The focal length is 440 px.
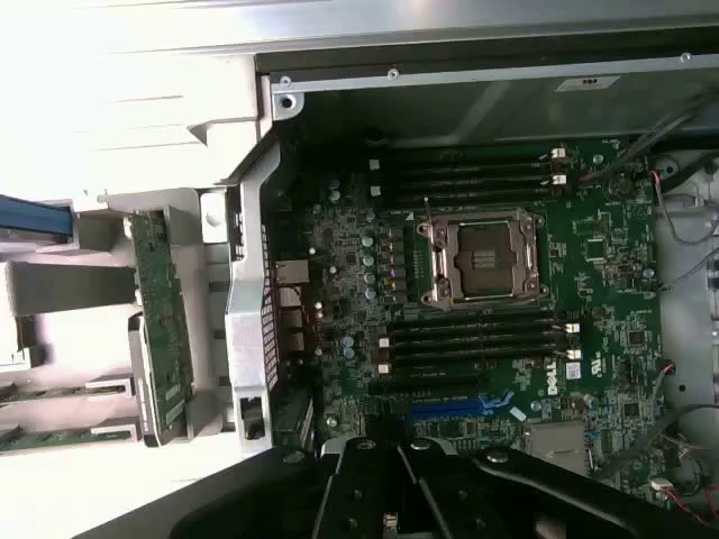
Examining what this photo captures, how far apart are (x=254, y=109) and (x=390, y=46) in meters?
0.068

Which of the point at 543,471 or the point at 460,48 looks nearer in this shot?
the point at 543,471

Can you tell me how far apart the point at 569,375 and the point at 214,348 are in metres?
0.292

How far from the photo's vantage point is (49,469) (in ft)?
1.209

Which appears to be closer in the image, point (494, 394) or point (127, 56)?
point (127, 56)

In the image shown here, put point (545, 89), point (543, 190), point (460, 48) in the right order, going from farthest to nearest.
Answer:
point (543, 190) → point (545, 89) → point (460, 48)

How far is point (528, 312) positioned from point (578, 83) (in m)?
0.175

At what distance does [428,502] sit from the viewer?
8.3 cm

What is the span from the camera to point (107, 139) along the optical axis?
36.9 cm

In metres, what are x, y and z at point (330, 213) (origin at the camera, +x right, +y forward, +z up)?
(-0.022, 0.352, 0.048)

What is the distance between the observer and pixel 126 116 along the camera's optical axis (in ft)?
1.207

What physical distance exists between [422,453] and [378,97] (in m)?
0.204

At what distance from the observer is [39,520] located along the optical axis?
0.370m

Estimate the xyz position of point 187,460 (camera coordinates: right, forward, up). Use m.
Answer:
(-0.144, 0.369, -0.156)

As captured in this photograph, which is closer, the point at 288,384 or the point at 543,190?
the point at 288,384

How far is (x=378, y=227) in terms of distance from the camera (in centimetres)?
35.1

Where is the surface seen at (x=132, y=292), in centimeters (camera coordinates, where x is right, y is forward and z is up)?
(-18.9, 36.7, -1.5)

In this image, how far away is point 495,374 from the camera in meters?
0.355

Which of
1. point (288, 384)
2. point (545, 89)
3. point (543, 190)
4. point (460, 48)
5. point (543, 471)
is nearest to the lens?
point (543, 471)

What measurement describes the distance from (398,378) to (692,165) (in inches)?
12.00

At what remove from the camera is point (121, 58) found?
20.3 centimetres

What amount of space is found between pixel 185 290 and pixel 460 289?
8.74 inches

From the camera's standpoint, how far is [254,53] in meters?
0.199
